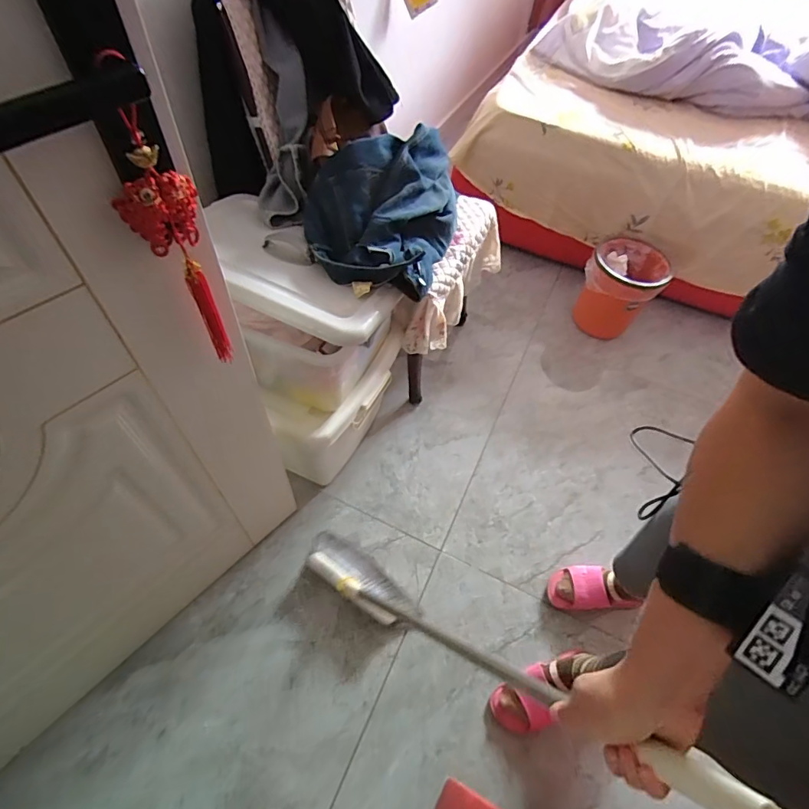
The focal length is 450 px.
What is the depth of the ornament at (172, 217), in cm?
44.2
